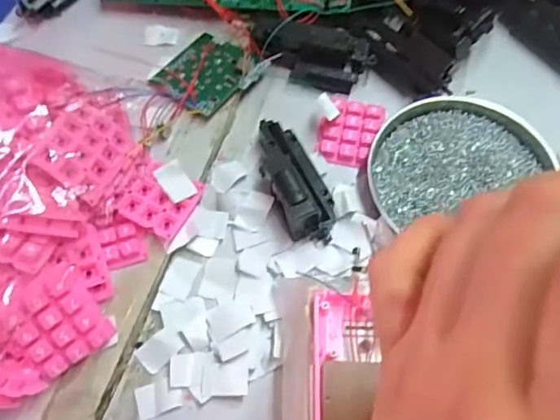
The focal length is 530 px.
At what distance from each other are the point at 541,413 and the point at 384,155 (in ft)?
1.07

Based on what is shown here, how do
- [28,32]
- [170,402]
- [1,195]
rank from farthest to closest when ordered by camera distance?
[28,32], [170,402], [1,195]

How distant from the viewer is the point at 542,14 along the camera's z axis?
0.45 metres

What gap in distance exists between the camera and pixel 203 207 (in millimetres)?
389

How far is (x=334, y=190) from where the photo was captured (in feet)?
1.30

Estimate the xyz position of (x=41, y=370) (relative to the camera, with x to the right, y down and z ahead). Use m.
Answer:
(-0.142, 0.096, 0.318)

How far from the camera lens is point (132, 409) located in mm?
338

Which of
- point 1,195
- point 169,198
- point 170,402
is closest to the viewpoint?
point 1,195

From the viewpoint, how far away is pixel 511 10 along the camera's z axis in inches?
18.14

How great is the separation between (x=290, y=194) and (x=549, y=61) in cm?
27.4

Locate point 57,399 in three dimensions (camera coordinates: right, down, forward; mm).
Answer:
(-138, 118, 330)

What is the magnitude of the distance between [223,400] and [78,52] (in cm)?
30.8

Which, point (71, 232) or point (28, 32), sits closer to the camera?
point (71, 232)

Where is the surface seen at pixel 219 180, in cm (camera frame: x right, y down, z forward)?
(-4.6, -2.3, 40.6)

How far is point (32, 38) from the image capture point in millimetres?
462

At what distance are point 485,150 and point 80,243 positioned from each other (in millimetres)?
299

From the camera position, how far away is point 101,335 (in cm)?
33.3

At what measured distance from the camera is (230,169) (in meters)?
0.41

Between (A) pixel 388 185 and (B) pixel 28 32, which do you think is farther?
(B) pixel 28 32

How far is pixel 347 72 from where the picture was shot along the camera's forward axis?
432 mm

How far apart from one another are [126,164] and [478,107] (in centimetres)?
27.1

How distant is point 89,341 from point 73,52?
25.2cm
